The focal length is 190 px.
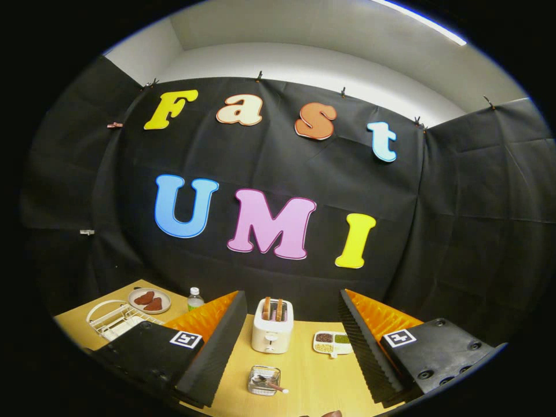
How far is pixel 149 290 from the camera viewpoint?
0.642m

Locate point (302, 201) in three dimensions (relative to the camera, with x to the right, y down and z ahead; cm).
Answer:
(10.3, -3.5, 79.5)

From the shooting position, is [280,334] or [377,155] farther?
[377,155]

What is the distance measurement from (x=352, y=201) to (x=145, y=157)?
106.0cm

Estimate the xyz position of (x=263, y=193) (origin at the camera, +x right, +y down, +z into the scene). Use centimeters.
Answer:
(-6.0, -7.1, 78.9)

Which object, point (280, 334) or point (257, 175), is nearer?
point (280, 334)

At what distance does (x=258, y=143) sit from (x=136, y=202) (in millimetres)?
694

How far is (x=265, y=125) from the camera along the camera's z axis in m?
0.793

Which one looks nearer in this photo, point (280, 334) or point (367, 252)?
point (280, 334)

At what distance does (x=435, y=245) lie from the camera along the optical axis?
677 mm

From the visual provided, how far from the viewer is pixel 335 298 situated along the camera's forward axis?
0.788 m

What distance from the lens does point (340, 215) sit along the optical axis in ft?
2.639

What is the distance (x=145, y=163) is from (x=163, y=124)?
0.251 meters

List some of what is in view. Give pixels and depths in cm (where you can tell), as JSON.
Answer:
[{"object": "round plate", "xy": [149, 301], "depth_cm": 55.7}, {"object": "wooden table", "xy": [308, 370]}, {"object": "small bottle", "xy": [195, 299], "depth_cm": 50.6}, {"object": "small white tray", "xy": [332, 342], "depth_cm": 49.0}, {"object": "white toaster", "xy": [272, 334], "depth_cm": 41.1}, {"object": "white wire dish rack", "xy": [116, 319]}]

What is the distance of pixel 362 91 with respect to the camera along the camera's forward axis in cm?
86.1

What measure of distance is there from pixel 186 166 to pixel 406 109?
4.448 ft

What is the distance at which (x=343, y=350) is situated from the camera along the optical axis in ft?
1.433

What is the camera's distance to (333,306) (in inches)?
30.94
